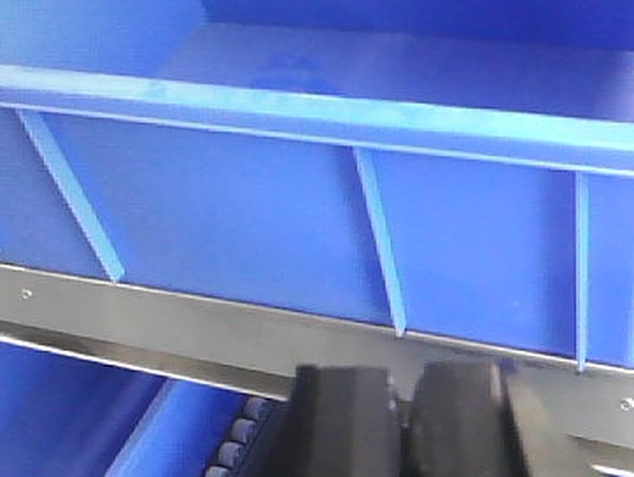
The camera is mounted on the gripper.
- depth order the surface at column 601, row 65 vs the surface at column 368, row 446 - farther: surface at column 601, row 65
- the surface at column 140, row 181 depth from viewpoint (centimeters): 47
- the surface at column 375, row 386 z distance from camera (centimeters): 11
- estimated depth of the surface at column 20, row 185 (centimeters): 52
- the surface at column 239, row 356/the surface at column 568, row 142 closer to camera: surface at column 568, row 142
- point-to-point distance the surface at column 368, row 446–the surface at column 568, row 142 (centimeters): 25
